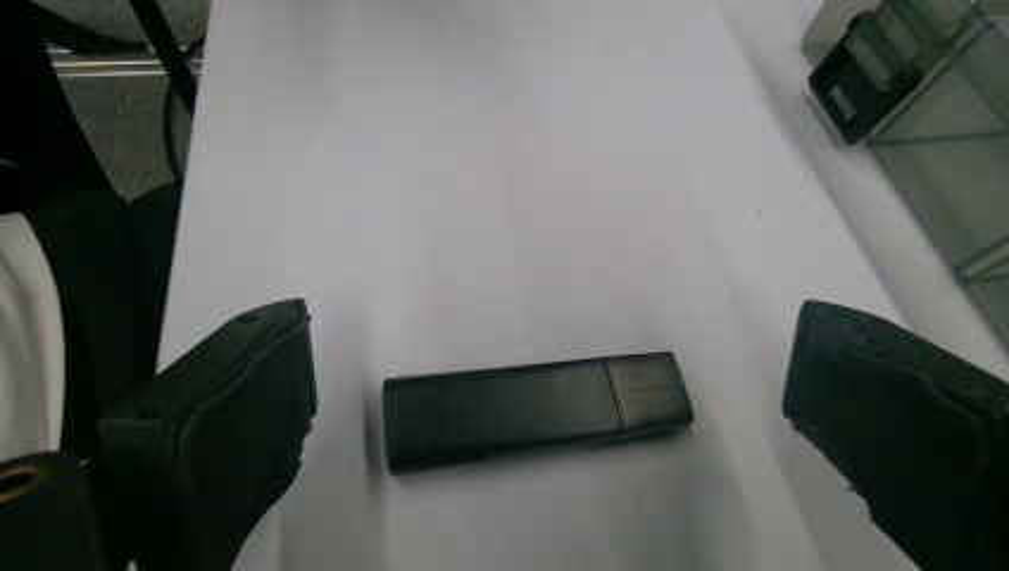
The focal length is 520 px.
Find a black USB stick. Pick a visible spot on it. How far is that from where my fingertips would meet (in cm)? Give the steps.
Where the fingertips would meet: pixel (544, 315), depth ≈ 11.2 cm
Black USB stick: pixel (465, 417), depth ≈ 10.1 cm
Forward = object depth - fingertip depth = 10.1 - 11.2 = -1.1 cm
Right of the fingertips ≈ -1.6 cm
Down from the fingertips ≈ 1.9 cm
Straight-line distance = √(forward² + right² + down²) = √((-1.1)² + (-1.6)² + 1.9²) = 2.7 cm
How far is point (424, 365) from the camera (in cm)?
11.3
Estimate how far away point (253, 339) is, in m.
0.073
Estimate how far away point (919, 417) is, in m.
0.064
